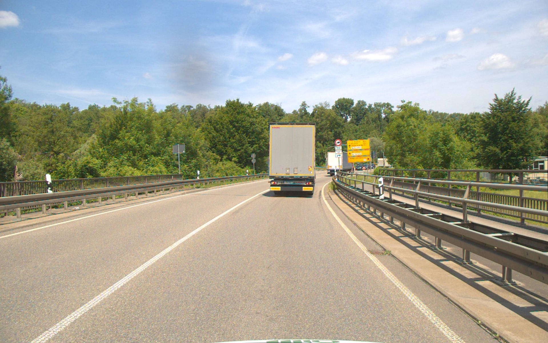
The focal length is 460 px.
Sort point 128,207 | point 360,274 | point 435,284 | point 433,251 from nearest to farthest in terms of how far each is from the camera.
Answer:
point 435,284
point 360,274
point 433,251
point 128,207

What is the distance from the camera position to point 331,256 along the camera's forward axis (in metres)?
8.26

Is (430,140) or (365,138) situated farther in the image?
(365,138)

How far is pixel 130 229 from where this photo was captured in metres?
11.6

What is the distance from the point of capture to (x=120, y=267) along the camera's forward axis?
7.17 meters

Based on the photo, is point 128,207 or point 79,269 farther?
point 128,207

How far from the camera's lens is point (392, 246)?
352 inches

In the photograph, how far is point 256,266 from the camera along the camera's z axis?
731 cm

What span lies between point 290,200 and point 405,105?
76.7ft

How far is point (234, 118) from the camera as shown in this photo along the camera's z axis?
65630mm

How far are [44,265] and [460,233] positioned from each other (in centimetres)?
644

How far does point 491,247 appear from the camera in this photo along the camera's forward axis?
5.80 meters

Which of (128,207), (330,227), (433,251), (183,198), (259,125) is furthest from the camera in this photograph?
(259,125)

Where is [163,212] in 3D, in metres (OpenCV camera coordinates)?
(-3.94, 1.44, 15.75)

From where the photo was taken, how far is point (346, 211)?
53.1 ft

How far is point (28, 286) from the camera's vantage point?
597 centimetres

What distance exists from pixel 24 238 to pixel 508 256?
9.29 m

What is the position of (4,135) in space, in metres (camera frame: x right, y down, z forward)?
(-29.69, -3.40, 49.92)

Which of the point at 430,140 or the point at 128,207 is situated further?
the point at 430,140

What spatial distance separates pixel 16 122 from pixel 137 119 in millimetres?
24750

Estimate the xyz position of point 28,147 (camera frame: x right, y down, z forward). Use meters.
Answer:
(-34.35, -2.75, 63.36)

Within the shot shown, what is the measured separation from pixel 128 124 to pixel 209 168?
12.1 meters

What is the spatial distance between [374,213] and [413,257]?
24.1 ft
